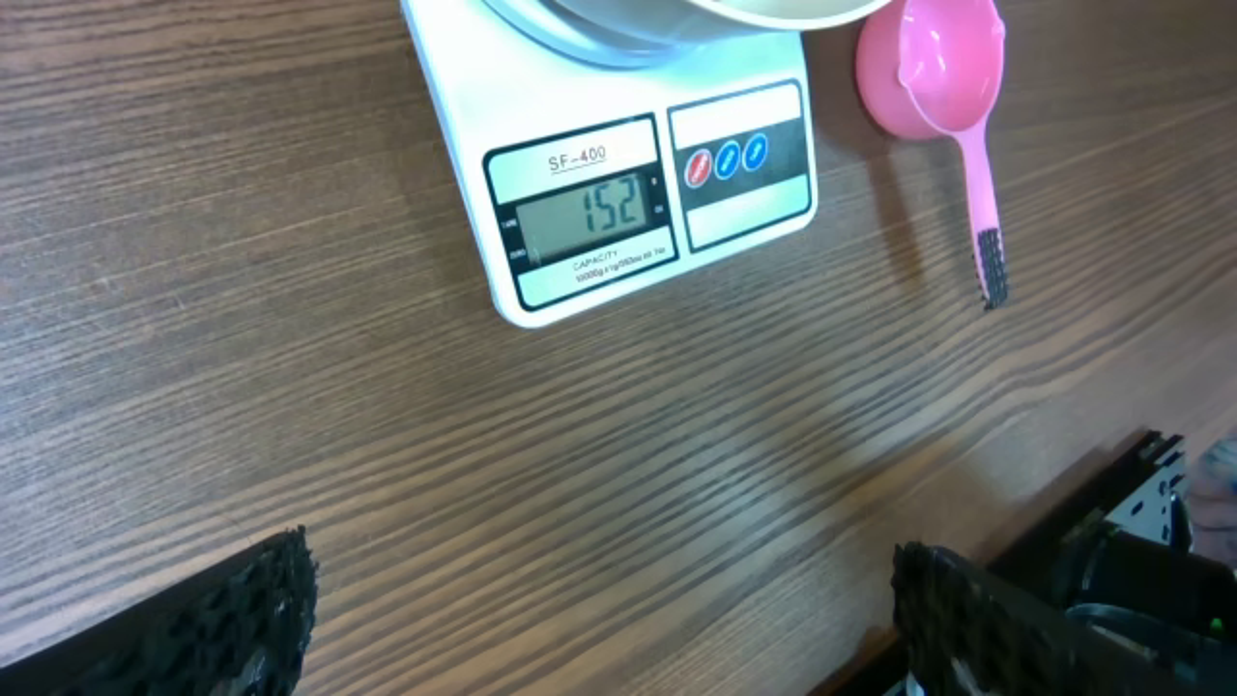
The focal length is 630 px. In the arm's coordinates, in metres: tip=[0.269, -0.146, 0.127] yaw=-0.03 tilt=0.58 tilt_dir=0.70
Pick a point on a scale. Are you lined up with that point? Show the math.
Scale: pixel (632, 153)
Spot straight below the gripper: (441, 413)
Gap right in the image ≈ 0.064 m
Gap up in the image ≈ 0.093 m
Image right, in the arm's axes = (cos(yaw), sin(yaw)) = (cos(-0.03), sin(-0.03)) = (1.000, -0.030)
Image up, in the arm's axes = (-sin(yaw), cos(yaw)) = (0.030, 1.000)
Move = gap right · image right + gap up · image up = 0.064 · (1.000, -0.030) + 0.093 · (0.030, 1.000) = (0.067, 0.091) m
New position = tip + move = (0.269, -0.146) + (0.067, 0.091) = (0.336, -0.055) m
Length of the move = √(0.067² + 0.091²) = 0.113 m
Lined up (within 0.02 m)? 0.113 ≥ 0.02, so no
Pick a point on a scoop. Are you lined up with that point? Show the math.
Scoop: pixel (930, 64)
Spot straight below the gripper: (441, 413)
Gap right in the image ≈ 0.232 m
Gap up in the image ≈ 0.157 m
Image right, in the arm's axes = (cos(yaw), sin(yaw)) = (cos(-0.03), sin(-0.03)) = (1.000, -0.030)
Image up, in the arm's axes = (-sin(yaw), cos(yaw)) = (0.030, 1.000)
Move = gap right · image right + gap up · image up = 0.232 · (1.000, -0.030) + 0.157 · (0.030, 1.000) = (0.237, 0.150) m
New position = tip + move = (0.269, -0.146) + (0.237, 0.150) = (0.506, 0.004) m
Length of the move = √(0.237² + 0.150²) = 0.280 m
Lined up (within 0.02 m)? 0.280 ≥ 0.02, so no
